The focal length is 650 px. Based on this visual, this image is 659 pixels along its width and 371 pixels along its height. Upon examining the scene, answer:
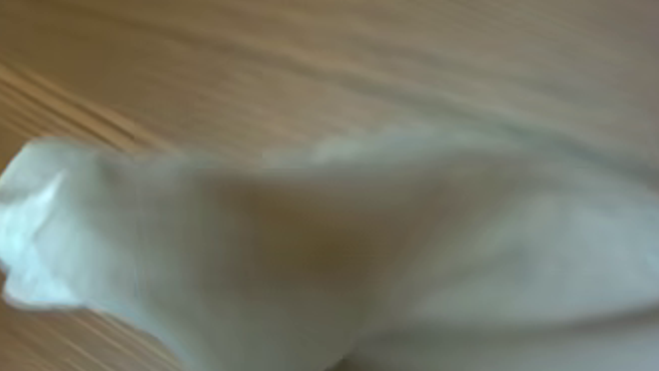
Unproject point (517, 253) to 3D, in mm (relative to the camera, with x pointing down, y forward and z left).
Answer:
(33, 338, -92)

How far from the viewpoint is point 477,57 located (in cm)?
34.8

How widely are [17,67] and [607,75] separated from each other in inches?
13.01

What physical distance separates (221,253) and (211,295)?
0.92 inches

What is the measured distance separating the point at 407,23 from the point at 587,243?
144mm

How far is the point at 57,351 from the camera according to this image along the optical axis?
359 millimetres

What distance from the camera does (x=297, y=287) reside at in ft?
1.15

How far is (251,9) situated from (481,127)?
14.1 cm

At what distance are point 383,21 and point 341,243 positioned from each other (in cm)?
12.2

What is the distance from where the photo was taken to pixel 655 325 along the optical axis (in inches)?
13.02

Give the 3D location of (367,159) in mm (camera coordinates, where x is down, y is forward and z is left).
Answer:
(-14, 350, -19)

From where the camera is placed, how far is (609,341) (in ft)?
1.09

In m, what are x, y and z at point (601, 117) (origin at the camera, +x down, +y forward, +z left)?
(-0.035, 0.341, -0.135)

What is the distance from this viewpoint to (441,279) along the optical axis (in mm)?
342

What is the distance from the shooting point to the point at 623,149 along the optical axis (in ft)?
1.11

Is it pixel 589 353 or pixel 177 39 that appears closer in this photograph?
pixel 589 353

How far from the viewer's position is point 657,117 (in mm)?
339

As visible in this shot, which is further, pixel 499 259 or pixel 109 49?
pixel 109 49

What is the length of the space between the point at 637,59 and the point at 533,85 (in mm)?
51

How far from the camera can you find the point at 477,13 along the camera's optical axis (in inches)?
13.75
